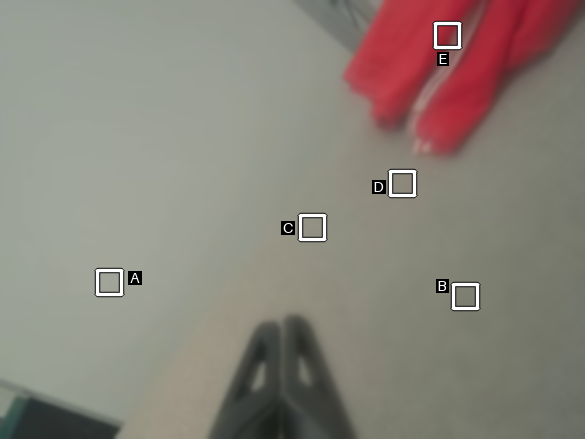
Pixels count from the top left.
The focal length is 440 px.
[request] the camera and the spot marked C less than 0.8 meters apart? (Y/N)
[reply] Y
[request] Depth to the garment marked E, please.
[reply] around 0.29 meters
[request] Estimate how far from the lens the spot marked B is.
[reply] around 0.21 meters
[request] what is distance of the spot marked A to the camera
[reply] around 0.87 meters
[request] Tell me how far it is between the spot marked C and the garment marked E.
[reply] around 0.18 meters
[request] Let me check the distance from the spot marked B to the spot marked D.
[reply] around 0.11 meters
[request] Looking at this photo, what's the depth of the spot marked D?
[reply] around 0.31 meters
